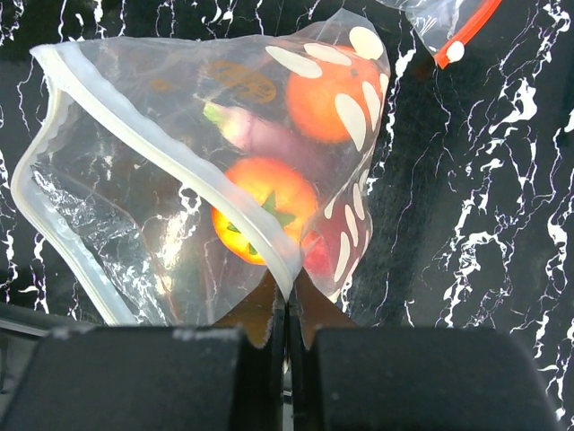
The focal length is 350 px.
Measured from the camera, the spot at pixel (384,149) is 35.5 centimeters away.
Of the spot at pixel (466,354) and the spot at pixel (432,145), the lower depth value goes to the spot at pixel (466,354).
Along the camera's viewing axis, the spot at pixel (468,275) is 37.9 centimeters out.
The camera is separated from the spot at pixel (67,27) by 34.2 centimeters.
The estimated depth of the spot at pixel (166,32) from the camera is 34.0 centimeters.
In camera coordinates, the spot at pixel (552,220) has a depth of 36.3 centimeters.
distance from the spot at pixel (466,354) to the spot at pixel (67,27) is roughly 43.9 centimeters
